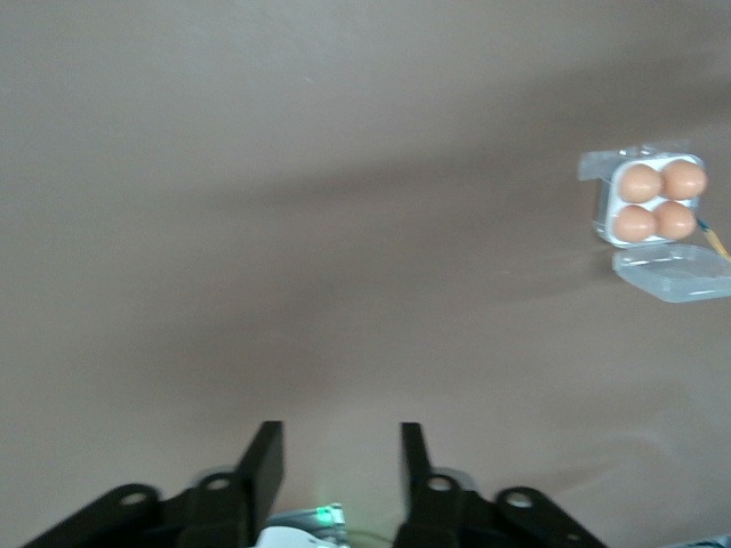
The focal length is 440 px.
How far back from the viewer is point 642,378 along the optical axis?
63.2cm

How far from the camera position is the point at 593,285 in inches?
22.12

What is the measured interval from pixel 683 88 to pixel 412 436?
0.53 metres

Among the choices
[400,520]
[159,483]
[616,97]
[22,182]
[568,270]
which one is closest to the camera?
[22,182]

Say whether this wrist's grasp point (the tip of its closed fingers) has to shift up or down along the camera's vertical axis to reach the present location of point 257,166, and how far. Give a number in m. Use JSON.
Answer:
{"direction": "up", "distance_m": 0.179}

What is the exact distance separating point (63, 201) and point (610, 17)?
58.3 cm

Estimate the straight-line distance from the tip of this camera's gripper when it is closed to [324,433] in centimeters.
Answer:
46.2

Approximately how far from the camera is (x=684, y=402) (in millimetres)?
661

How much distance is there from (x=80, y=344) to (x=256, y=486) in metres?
0.48

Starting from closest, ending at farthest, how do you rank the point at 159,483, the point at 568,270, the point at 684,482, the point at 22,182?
the point at 22,182 → the point at 568,270 → the point at 159,483 → the point at 684,482

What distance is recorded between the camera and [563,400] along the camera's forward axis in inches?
24.76

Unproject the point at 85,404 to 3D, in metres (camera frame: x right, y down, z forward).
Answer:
(-0.349, 0.154, 0.539)

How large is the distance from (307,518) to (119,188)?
1.720 feet

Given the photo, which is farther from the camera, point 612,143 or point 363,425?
point 363,425

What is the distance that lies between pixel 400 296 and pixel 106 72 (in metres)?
0.37

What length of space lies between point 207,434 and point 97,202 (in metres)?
0.32

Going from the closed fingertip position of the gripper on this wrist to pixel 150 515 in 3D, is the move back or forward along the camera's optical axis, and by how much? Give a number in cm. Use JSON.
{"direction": "back", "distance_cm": 5.8}

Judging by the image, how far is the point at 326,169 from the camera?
1.527 feet

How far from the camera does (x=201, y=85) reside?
420mm

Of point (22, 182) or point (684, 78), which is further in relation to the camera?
point (684, 78)

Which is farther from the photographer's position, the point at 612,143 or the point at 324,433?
the point at 324,433

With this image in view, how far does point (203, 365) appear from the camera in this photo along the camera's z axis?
538 millimetres

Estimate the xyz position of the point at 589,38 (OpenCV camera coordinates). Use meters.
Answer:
(0.225, -0.245, 0.446)

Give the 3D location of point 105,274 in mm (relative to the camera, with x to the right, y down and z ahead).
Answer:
(-287, -5, 480)

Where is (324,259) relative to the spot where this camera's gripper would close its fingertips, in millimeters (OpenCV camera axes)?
(-40, -84, 340)

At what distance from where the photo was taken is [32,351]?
1.651 feet

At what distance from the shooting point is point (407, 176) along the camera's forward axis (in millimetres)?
479
